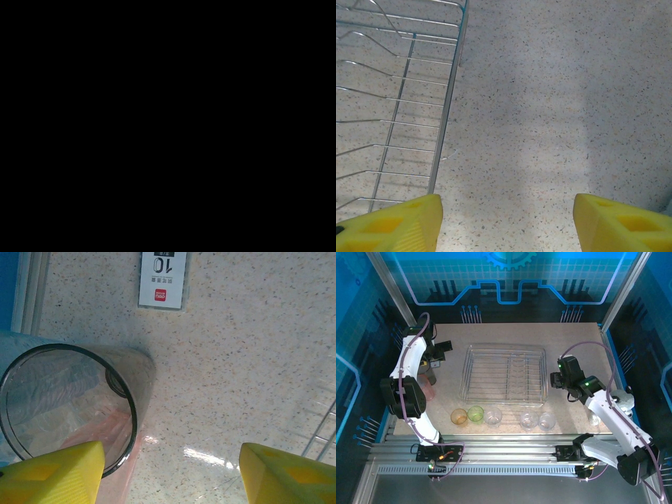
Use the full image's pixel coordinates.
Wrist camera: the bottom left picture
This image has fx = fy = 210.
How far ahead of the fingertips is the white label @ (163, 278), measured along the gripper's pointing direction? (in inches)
6.6 inches
